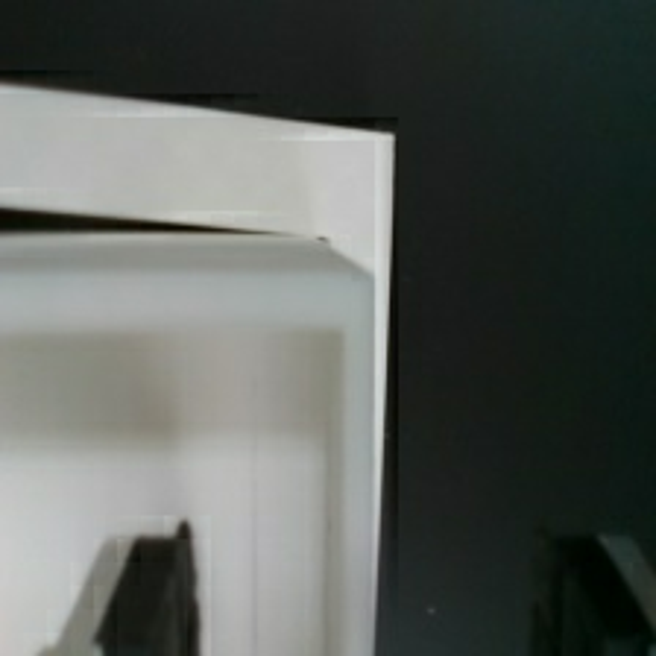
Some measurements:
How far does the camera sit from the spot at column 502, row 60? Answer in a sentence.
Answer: The camera sees the spot at column 502, row 60 at a depth of 182mm.
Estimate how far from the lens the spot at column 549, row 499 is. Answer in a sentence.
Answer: Measured from the camera, the spot at column 549, row 499 is 199mm away.
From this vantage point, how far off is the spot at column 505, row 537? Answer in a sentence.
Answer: The spot at column 505, row 537 appears at a camera distance of 198mm.
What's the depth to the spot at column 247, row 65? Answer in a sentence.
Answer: Measured from the camera, the spot at column 247, row 65 is 170mm away.
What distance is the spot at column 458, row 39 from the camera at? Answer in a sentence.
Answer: The estimated depth of the spot at column 458, row 39 from the camera is 179mm.
